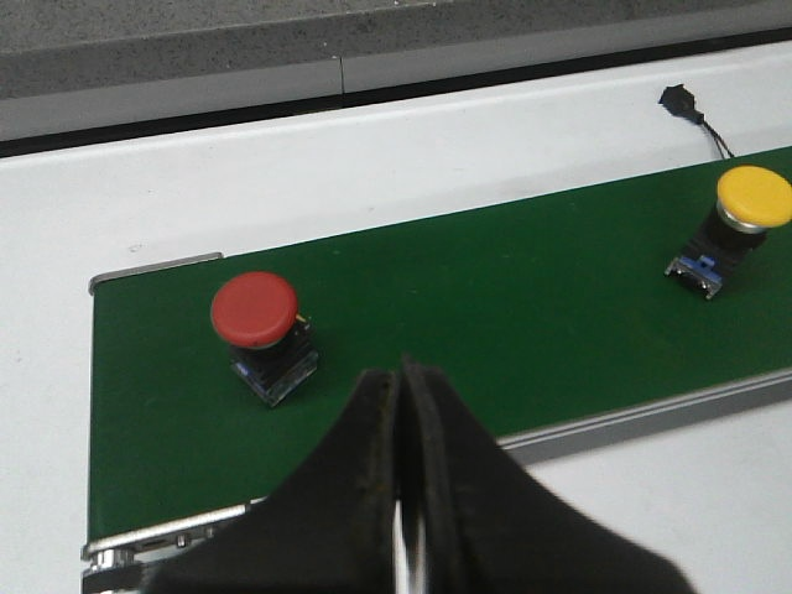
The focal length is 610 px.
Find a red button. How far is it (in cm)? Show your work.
Position in the image: (254, 308)
Opposite edges: (212, 309), (297, 309)
Size in the image = 297 - 212 = 85 px
Real size ≈ 3.8 cm
Depth = focal length * real size / size in the image = 610 * 3.8 / 85 = 27.3 cm
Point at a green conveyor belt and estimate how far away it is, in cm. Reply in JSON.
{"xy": [540, 300], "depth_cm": 36.4}
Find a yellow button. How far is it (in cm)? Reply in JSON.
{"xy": [755, 194], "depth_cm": 31.3}
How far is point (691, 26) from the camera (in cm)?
57.2
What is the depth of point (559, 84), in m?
0.567
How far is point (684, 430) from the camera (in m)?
0.396
